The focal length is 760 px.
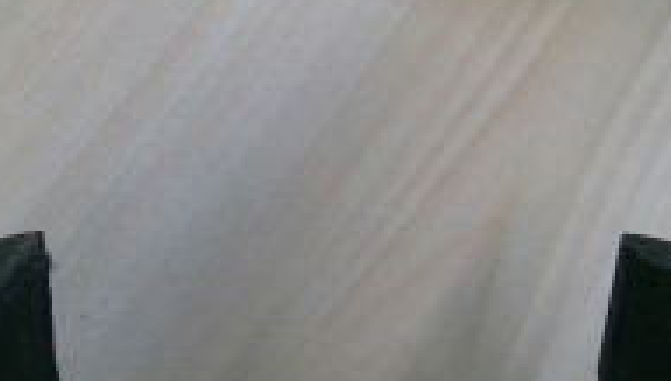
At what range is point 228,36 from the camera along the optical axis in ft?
0.53

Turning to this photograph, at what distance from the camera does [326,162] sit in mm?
151

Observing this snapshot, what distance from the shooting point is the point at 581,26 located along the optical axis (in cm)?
16.3

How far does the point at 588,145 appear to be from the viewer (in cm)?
15.4

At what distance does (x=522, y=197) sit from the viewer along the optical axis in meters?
0.15

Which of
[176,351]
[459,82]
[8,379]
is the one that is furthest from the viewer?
[459,82]

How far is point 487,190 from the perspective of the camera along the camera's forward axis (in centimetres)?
15.0

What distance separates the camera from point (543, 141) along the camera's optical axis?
154mm

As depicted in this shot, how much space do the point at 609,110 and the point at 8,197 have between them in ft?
0.40

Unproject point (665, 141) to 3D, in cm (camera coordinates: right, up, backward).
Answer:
(6.3, 0.9, -15.4)

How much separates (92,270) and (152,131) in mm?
31

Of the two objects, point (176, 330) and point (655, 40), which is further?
point (655, 40)

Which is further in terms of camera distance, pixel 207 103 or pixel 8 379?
pixel 207 103

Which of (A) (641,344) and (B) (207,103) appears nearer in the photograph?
(A) (641,344)

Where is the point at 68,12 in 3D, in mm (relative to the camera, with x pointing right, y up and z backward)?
(-59, 39, -163)

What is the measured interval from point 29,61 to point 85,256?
46mm

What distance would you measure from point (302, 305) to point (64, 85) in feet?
0.23

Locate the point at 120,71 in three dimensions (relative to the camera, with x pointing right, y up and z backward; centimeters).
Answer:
(-4.6, 2.5, -15.8)

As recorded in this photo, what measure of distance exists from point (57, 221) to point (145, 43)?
4.3 cm

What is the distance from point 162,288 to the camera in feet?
0.47

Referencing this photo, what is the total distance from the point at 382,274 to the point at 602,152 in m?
0.05

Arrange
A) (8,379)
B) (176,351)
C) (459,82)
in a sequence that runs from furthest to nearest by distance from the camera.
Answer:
(459,82) > (176,351) > (8,379)

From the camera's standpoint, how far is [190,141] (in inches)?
6.01
